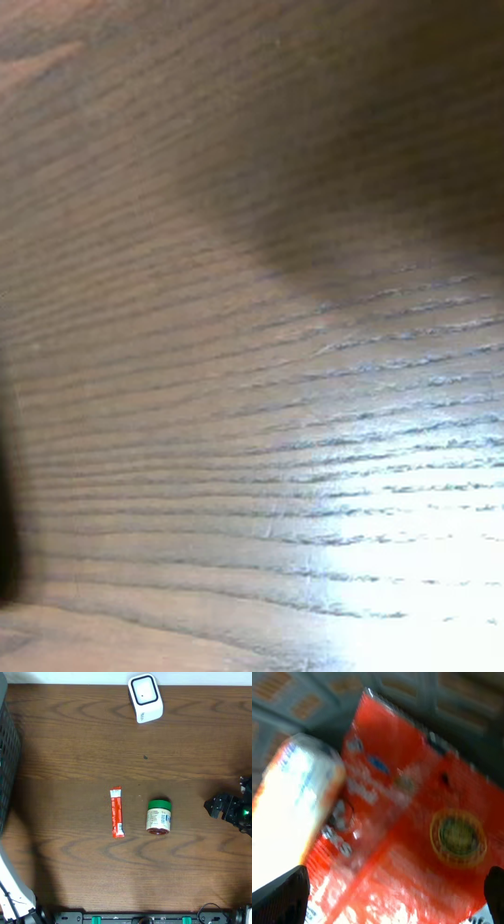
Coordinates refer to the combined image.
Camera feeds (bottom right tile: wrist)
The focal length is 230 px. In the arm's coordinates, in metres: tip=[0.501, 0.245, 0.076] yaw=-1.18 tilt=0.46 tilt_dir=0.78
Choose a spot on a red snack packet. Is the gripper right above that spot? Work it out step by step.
Red snack packet: pixel (435, 826)
Going straight down, the gripper lands at: (398, 867)
Error right in the picture ≈ 0.018 m
Error up in the picture ≈ 0.020 m
Picture right, in the arm's axes = (cos(yaw), sin(yaw)) = (cos(-1.18), sin(-1.18)) = (0.381, -0.925)
Picture up, in the arm's axes = (-sin(yaw), cos(yaw)) = (0.925, 0.381)
Move = error right × picture right + error up × picture up = 0.018 × (0.381, -0.925) + 0.020 × (0.925, 0.381) = (0.025, -0.009) m
Target = tip + move = (0.501, 0.245) + (0.025, -0.009) = (0.526, 0.236) m
Length of the move = √(0.025² + (-0.009)²) = 0.027 m
Lined up (within 0.02 m)? 0.027 ≥ 0.02, so no
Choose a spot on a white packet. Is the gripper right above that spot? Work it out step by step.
White packet: pixel (281, 818)
Going straight down, the gripper lands at: (398, 867)
Error right in the picture ≈ -0.047 m
Error up in the picture ≈ 0.024 m
Picture right, in the arm's axes = (cos(yaw), sin(yaw)) = (cos(-1.18), sin(-1.18)) = (0.381, -0.925)
Picture up, in the arm's axes = (-sin(yaw), cos(yaw)) = (0.925, 0.381)
Move = error right × picture right + error up × picture up = -0.047 × (0.381, -0.925) + 0.024 × (0.925, 0.381) = (0.004, 0.053) m
Target = tip + move = (0.501, 0.245) + (0.004, 0.053) = (0.505, 0.298) m
Length of the move = √(0.004² + 0.053²) = 0.053 m
Lined up (within 0.02 m)? 0.053 ≥ 0.02, so no
